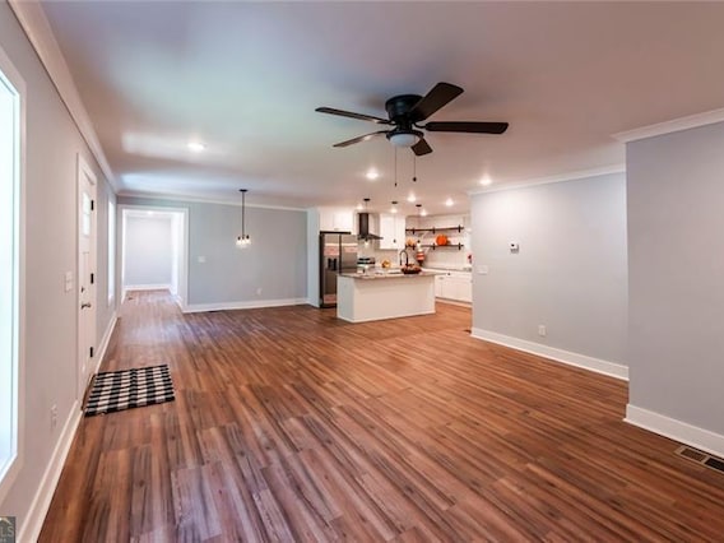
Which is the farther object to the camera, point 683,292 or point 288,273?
point 288,273

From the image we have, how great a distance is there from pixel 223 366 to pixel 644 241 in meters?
4.38

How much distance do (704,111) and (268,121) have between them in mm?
3289

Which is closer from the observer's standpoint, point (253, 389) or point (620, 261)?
point (253, 389)

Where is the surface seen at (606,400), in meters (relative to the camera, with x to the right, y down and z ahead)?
(2.34, 1.24, 3.43)

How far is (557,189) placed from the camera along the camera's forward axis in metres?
4.61

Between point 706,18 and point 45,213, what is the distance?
341 cm

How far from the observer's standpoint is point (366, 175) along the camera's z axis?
189 inches

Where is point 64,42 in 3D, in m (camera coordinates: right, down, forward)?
(-1.59, -1.22, 1.73)

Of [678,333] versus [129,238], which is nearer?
[678,333]

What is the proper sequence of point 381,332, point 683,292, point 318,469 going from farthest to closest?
point 381,332
point 683,292
point 318,469

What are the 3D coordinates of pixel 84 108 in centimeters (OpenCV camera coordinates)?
(-217, -127, 255)

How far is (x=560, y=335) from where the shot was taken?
15.3ft

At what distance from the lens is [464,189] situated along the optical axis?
5718 millimetres

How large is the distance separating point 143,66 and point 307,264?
6.76 metres

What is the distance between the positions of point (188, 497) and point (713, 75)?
394 centimetres

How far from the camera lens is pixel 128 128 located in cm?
298

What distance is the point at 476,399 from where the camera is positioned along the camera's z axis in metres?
3.30

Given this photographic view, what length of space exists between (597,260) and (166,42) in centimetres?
473

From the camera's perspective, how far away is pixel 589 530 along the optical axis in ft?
5.87

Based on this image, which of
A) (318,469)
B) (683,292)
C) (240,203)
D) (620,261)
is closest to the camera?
(318,469)

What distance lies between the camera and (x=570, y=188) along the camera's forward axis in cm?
449

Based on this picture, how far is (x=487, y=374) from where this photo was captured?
4.01 meters
